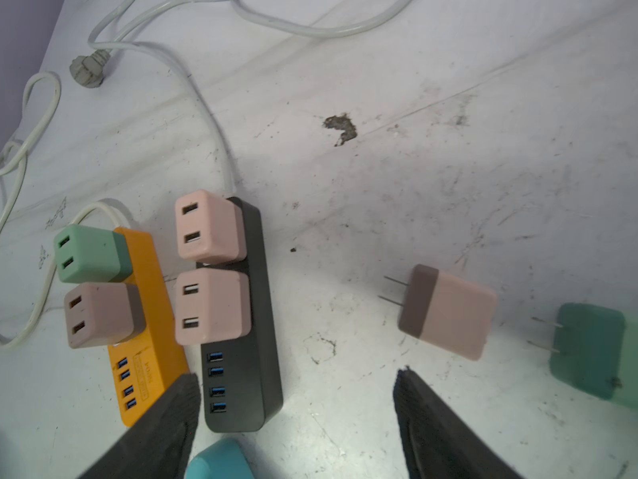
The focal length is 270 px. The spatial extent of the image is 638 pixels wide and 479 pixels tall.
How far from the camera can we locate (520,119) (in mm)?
199

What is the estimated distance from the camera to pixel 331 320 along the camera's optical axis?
20.8 cm

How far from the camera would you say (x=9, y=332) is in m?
0.305

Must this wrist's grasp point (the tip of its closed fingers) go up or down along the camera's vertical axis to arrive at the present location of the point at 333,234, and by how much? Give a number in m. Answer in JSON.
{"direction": "up", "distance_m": 0.052}

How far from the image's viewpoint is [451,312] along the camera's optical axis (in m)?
0.165

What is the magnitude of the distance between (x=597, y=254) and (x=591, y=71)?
0.114m

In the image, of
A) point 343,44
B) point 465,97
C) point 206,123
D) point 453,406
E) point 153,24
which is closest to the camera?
point 453,406

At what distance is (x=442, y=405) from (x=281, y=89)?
260mm

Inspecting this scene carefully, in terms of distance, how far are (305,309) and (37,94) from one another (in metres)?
0.537

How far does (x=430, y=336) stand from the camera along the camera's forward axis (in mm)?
166

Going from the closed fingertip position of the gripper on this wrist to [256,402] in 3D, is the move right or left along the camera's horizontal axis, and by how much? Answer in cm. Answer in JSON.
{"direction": "left", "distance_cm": 3.2}

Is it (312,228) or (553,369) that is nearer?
(553,369)

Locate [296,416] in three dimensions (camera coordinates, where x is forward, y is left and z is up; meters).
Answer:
(0.203, 0.018, -0.123)

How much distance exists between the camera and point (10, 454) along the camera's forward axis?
0.272 meters

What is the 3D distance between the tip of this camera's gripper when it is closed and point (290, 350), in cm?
12.3

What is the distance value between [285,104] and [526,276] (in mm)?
225

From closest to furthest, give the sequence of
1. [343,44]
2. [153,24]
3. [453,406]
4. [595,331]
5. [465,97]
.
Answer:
[595,331]
[453,406]
[465,97]
[343,44]
[153,24]

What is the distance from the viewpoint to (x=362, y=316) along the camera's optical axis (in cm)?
20.3

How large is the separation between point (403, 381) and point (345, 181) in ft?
0.517

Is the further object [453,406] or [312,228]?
[312,228]

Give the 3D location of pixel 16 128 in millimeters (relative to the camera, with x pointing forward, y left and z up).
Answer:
(403, 515, 176)

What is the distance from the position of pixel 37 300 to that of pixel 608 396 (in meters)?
0.498

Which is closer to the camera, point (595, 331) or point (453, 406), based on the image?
point (595, 331)

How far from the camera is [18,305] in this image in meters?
0.309

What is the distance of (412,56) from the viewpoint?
226mm

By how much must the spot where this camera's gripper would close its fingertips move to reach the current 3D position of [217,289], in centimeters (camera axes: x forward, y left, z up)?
(6.5, 5.2, 1.9)

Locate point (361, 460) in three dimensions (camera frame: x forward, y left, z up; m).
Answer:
(0.188, -0.027, -0.138)
